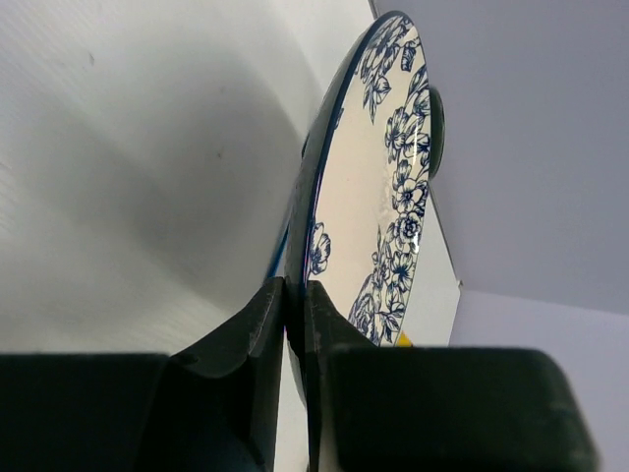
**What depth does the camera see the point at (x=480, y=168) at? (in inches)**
25.0 inches.

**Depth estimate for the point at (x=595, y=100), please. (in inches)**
18.2 inches.

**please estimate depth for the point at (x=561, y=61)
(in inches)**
17.3 inches.

